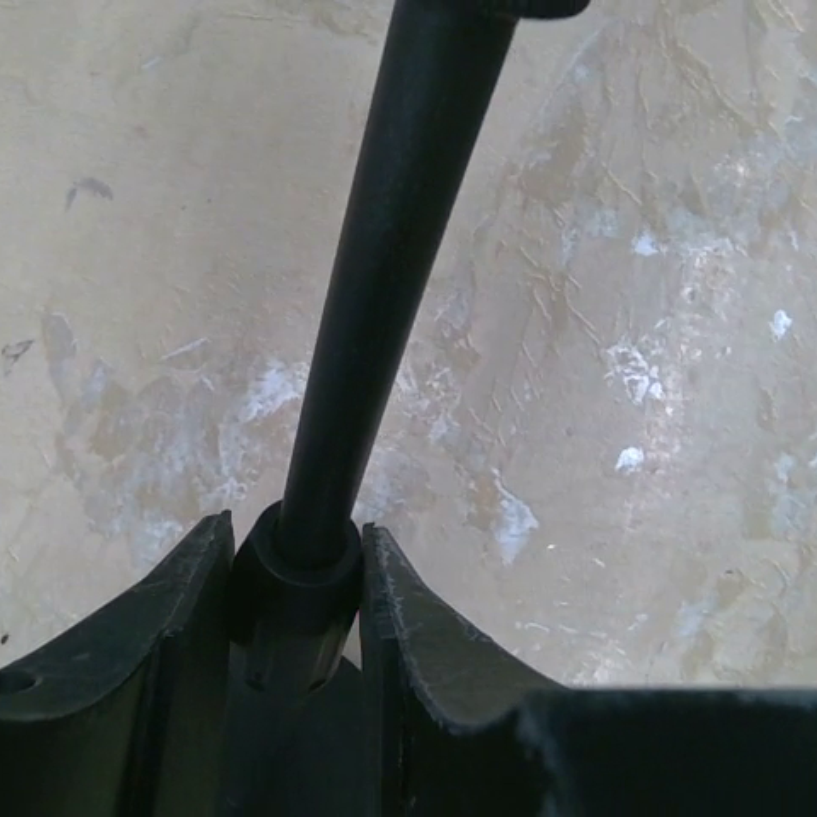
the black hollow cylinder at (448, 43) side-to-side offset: right 2 cm
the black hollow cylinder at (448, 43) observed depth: 7 cm
